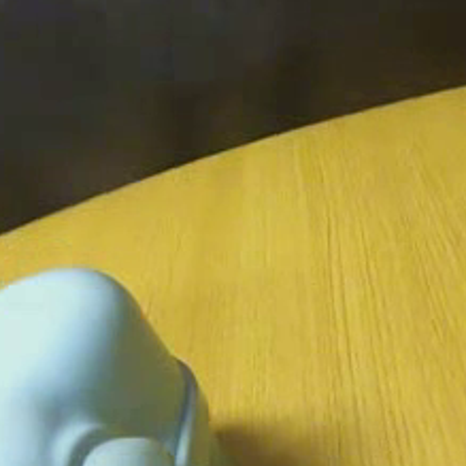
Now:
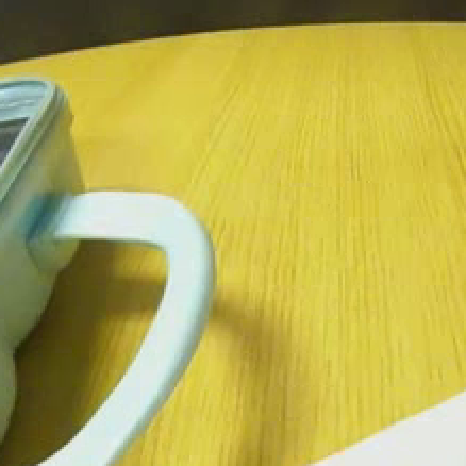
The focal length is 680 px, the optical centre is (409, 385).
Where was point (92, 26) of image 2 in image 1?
[130, 152]
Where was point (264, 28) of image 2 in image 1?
[313, 120]
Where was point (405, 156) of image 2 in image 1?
out of view
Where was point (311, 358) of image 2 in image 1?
out of view
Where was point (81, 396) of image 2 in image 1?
out of view
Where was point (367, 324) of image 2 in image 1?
out of view
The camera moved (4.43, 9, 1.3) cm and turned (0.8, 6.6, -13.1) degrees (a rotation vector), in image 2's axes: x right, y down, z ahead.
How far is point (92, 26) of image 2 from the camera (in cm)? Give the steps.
Same point in image 1: (130, 152)
Lens distortion: too large to triangulate
Depth ≈ 48.9 cm
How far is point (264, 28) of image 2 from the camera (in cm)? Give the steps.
Same point in image 1: (313, 120)
Lens distortion: too large to triangulate
Depth ≈ 51.3 cm
